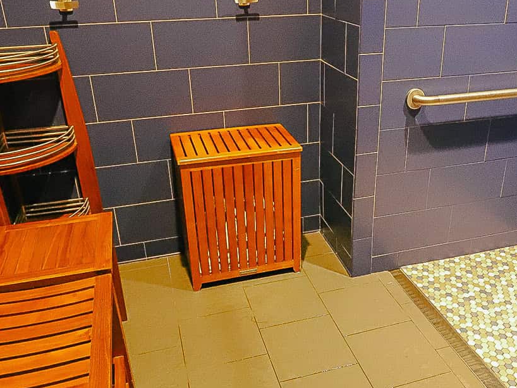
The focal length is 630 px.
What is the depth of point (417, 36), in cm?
220.6
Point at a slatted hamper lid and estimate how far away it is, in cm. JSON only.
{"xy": [234, 145], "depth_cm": 238.1}
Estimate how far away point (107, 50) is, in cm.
228.9
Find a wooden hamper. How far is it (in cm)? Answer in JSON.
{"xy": [239, 200], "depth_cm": 237.2}
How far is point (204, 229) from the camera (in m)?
2.38
